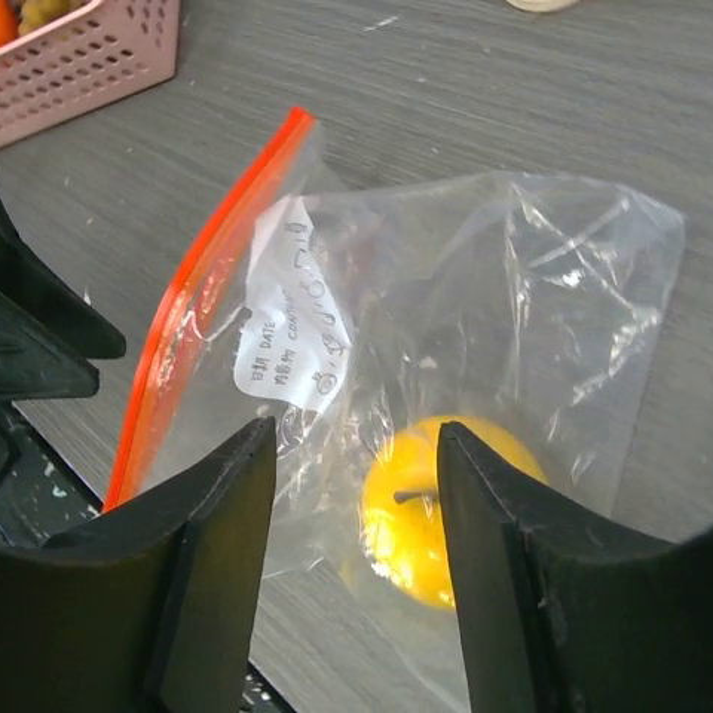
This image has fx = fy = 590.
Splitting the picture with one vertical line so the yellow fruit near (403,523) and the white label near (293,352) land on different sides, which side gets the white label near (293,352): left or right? left
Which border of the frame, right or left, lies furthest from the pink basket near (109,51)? right
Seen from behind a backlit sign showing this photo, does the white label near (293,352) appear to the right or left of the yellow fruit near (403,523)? right
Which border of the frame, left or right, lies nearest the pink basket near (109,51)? left
